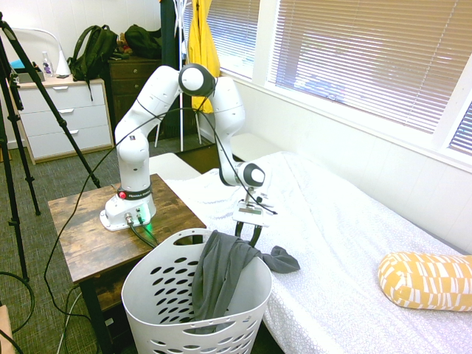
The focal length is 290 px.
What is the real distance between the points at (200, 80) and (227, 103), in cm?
12.4
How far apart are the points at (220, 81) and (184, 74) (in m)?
0.129
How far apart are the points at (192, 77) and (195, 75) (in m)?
0.010
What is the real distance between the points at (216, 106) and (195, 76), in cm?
13.3
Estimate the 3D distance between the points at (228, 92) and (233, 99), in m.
0.028
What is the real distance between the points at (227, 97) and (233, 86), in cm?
4.6
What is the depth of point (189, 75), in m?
0.909
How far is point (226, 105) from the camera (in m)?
0.991
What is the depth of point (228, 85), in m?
0.985
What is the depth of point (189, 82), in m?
0.914
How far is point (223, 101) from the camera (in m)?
0.988
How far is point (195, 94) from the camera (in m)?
0.939
